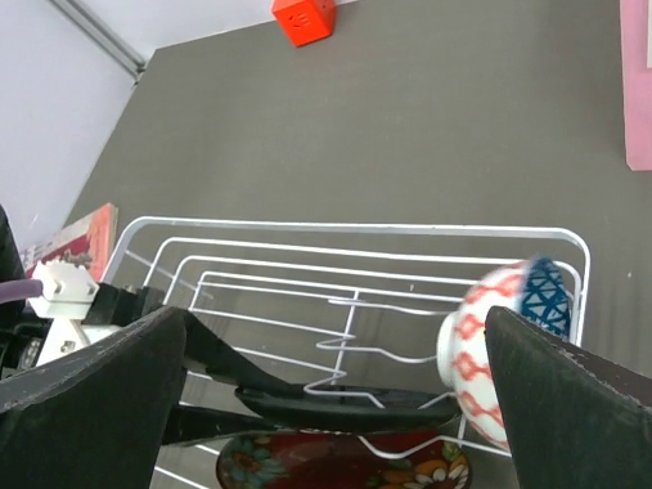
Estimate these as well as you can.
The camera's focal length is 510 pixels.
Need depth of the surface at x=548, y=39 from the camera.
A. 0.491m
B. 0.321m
A. 0.491m
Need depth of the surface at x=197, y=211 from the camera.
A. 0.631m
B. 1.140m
A. 0.631m
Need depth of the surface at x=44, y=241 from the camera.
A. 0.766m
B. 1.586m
A. 0.766m
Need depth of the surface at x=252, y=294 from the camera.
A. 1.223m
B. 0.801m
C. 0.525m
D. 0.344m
C. 0.525m
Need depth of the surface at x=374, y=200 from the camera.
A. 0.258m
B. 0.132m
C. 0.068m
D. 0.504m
D. 0.504m
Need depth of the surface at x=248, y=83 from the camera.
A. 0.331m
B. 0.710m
B. 0.710m
